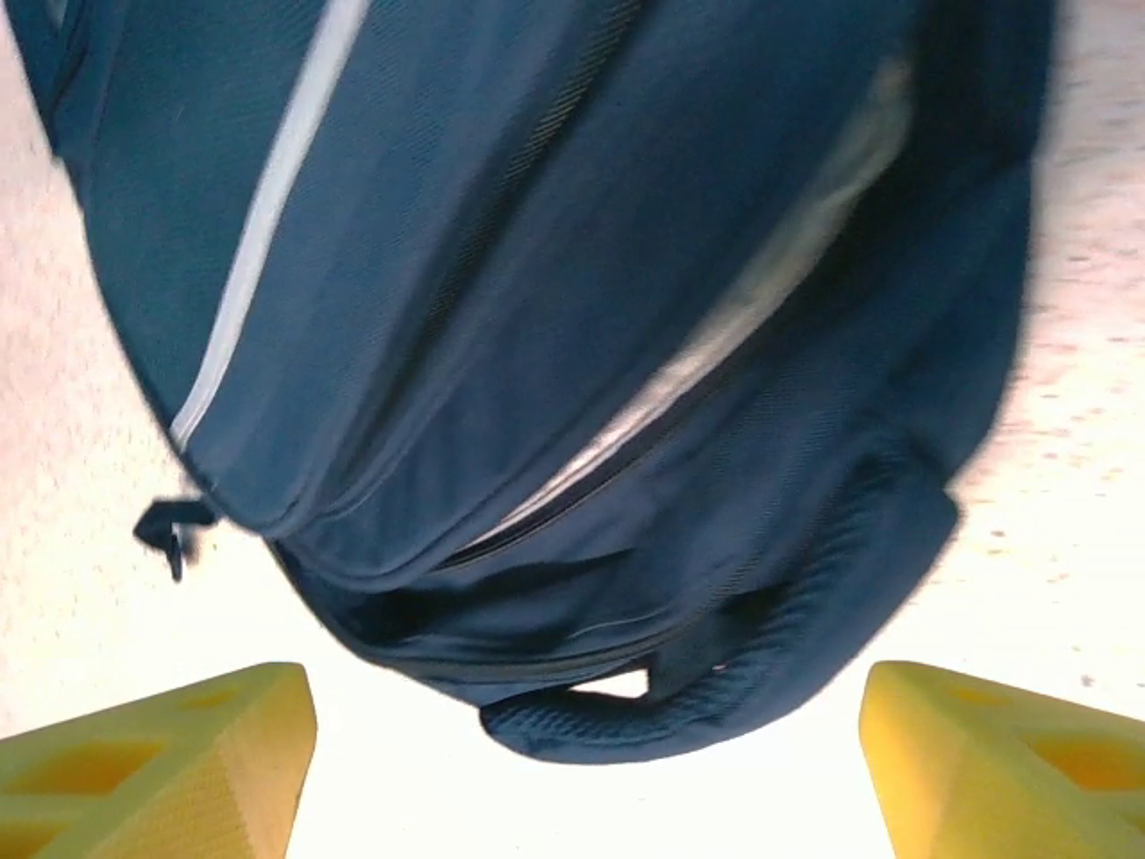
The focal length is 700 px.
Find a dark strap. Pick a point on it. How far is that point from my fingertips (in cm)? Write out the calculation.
Where the fingertips would meet: at (585, 696), depth ≈ 9.3 cm
Dark strap: at (165, 527), depth ≈ 37.5 cm
Ahead = object depth − fingertip depth = 37.5 − 9.3 = 28.2 cm
Right of the fingertips ≈ -22.3 cm
Down from the fingertips ≈ 1.4 cm
Total distance = √(ahead² + right² + down²) = √(28.2² + (-22.3)² + 1.4²) = 36.0 cm
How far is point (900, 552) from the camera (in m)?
0.167
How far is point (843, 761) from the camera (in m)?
0.219
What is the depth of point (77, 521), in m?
0.439
